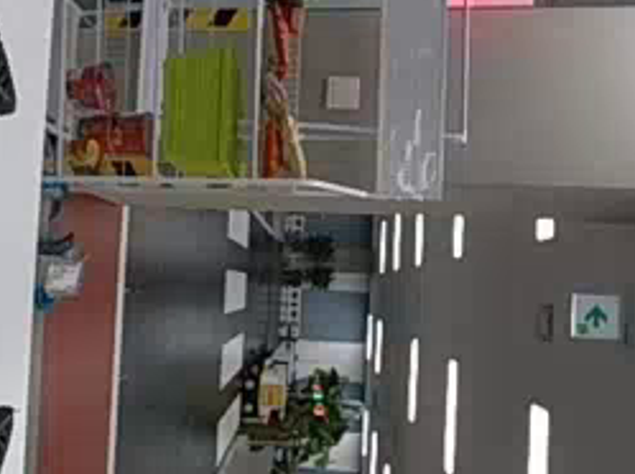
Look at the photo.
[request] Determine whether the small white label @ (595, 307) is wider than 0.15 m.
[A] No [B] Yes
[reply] B
